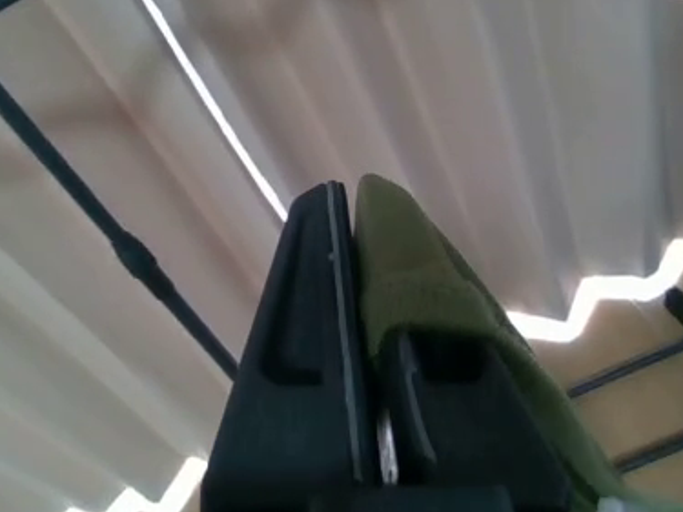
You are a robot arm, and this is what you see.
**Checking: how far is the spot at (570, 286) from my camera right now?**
125.3 cm

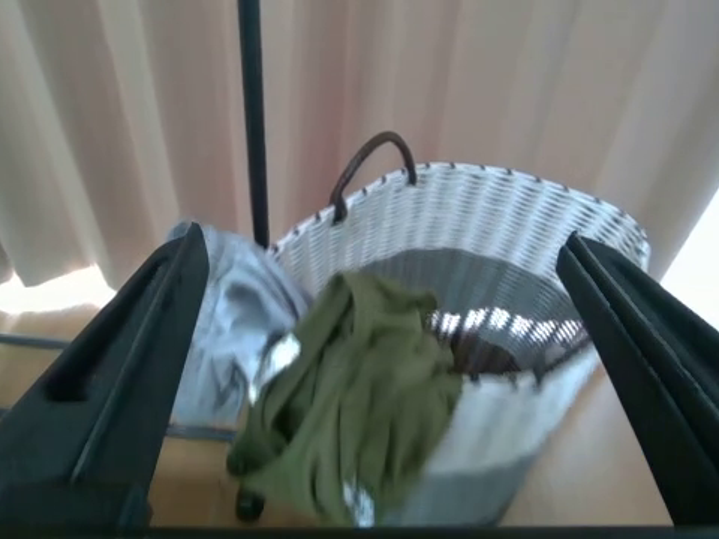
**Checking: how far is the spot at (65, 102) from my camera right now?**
78.0 cm

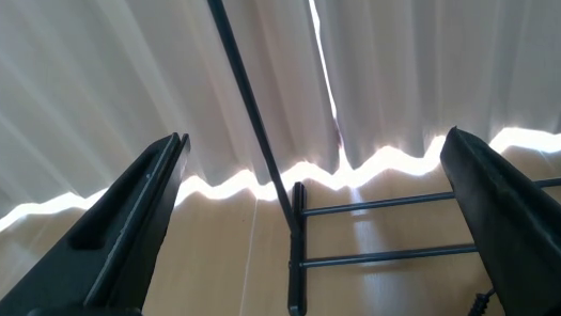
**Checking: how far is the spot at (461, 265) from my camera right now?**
78.5 cm

